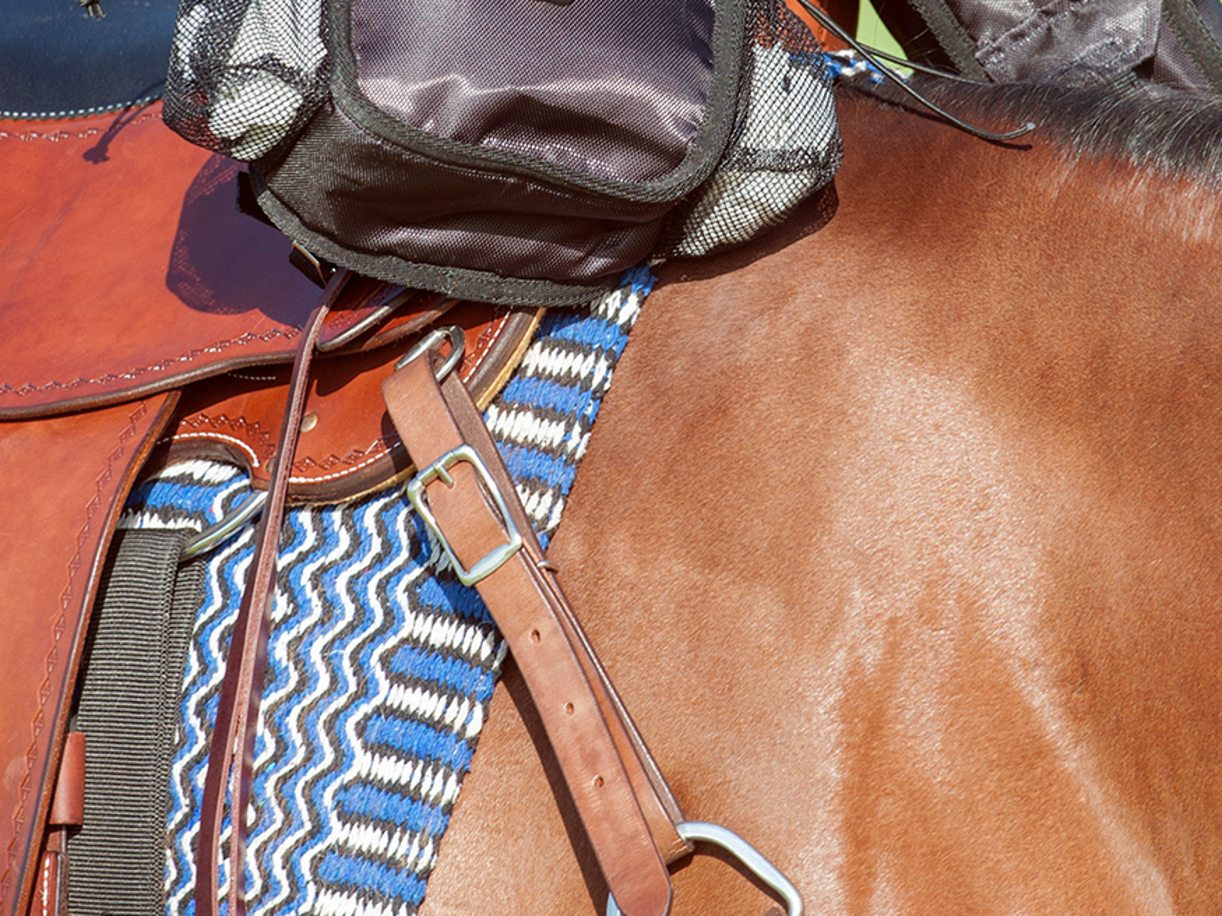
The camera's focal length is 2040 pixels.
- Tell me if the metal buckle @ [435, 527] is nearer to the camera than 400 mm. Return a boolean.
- false
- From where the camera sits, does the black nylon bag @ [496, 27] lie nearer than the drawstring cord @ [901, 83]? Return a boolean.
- true
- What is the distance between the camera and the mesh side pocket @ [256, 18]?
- 836 mm
